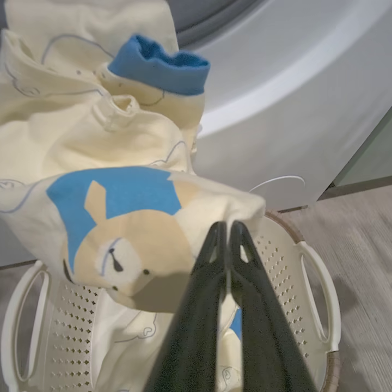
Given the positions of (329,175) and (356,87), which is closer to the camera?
(356,87)

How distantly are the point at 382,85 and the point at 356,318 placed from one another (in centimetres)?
35.7

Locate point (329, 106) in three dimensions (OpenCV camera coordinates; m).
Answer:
(0.140, -0.095, 0.263)

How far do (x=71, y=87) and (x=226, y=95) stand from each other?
0.133 metres

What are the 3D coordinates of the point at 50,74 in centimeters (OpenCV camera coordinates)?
(-9.4, -7.9, 18.0)

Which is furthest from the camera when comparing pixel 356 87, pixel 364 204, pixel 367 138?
pixel 364 204

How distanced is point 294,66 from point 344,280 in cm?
37.6

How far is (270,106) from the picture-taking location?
250 millimetres

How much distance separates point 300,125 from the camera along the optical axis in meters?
0.278

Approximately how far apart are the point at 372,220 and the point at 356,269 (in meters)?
0.122

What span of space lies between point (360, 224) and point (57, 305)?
0.517 meters

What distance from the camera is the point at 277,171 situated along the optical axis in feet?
1.153

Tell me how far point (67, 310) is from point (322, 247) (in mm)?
411

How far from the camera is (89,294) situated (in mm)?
376

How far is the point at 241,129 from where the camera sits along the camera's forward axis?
0.268 meters

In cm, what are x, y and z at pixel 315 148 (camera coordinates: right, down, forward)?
(15.3, -6.0, 32.5)

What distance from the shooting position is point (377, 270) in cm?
44.4

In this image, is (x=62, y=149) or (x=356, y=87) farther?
(x=356, y=87)

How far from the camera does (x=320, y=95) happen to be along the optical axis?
0.812ft

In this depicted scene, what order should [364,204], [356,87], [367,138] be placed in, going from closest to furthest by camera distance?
1. [356,87]
2. [367,138]
3. [364,204]

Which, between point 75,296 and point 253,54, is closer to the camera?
point 253,54

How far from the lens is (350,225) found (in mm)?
493

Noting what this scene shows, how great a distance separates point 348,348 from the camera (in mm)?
380
